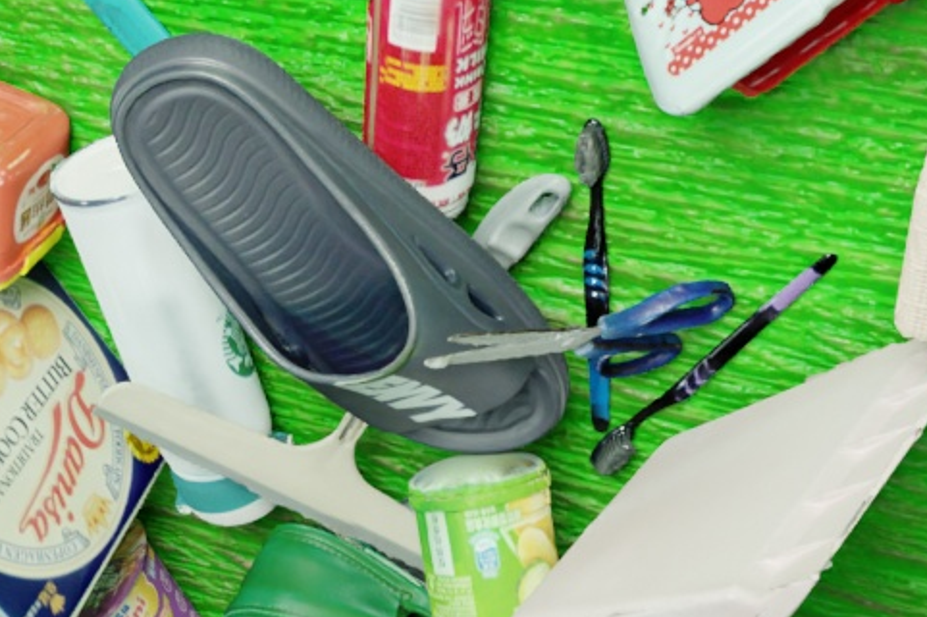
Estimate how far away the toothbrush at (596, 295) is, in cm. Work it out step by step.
Opposite edges: (592, 119), (592, 423)
Real size across the view ≈ 14.7 cm
Size in the image = 423 - 119 = 304 px
Focal length ≈ 1770 px
Depth = focal length · real size / size in the image = 1770 · 14.7 / 304 = 85.6 cm
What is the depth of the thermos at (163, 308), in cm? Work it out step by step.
Opposite edges: (97, 139), (251, 523)
Real size across the view ≈ 21.9 cm
Size in the image = √((251 - 97)² + (523 - 139)²) = 414 px
Depth = focal length · real size / size in the image = 1770 · 21.9 / 414 = 93.6 cm
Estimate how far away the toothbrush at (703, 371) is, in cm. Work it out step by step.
Opposite edges: (598, 474), (829, 254)
Real size across the view ≈ 15.5 cm
Size in the image = √((829 - 598)² + (474 - 254)²) = 319 px
Depth = focal length · real size / size in the image = 1770 · 15.5 / 319 = 86.0 cm
